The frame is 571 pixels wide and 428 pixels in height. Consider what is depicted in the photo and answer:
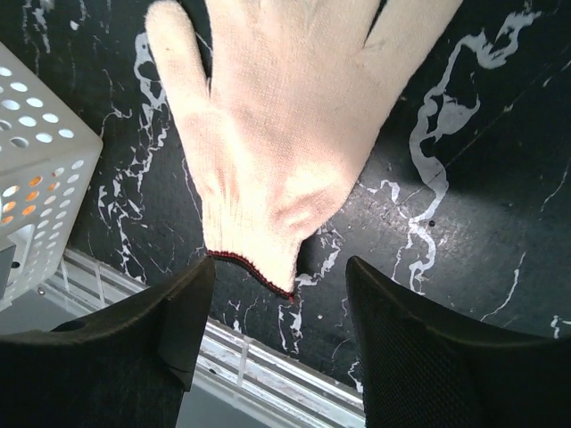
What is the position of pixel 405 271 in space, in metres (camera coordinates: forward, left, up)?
(0.199, -0.068, -0.031)

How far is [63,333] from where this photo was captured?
0.066 metres

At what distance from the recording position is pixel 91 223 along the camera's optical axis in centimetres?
30.2

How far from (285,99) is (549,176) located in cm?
12.5

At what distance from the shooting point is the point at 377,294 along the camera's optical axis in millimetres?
99

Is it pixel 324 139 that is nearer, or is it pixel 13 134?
pixel 324 139

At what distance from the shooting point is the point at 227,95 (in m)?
0.191

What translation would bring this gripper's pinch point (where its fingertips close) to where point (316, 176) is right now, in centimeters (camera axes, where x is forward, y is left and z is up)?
(3.9, -1.9, 4.1)

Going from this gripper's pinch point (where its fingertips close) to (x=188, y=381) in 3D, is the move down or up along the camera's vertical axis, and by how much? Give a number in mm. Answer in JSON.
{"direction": "down", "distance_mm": 31}

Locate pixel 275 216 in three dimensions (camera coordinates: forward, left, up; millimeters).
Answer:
(203, 6, 1)

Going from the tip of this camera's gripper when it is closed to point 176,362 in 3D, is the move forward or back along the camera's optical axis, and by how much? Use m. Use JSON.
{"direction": "back", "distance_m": 0.055}

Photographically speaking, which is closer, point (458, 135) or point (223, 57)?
point (458, 135)

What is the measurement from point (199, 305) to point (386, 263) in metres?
0.120

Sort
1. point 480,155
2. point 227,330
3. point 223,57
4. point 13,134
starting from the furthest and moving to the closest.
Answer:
point 227,330 → point 13,134 → point 223,57 → point 480,155

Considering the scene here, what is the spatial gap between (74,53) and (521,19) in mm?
254

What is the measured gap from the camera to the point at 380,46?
0.152 m

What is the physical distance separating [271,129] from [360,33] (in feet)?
0.205

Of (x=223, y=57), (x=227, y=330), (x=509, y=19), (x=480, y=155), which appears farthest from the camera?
(x=227, y=330)

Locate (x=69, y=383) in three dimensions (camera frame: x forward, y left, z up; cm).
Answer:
(5.2, 3.2, -2.5)

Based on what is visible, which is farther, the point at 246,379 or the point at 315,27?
the point at 246,379

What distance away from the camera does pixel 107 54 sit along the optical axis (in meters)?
0.220

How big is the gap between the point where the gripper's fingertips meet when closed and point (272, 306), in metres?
0.114

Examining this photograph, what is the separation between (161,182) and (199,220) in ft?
0.127

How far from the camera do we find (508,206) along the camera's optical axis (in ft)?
0.532

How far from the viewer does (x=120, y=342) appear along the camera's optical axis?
2.50 inches

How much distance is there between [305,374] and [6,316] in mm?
433

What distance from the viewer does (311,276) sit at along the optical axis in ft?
0.749
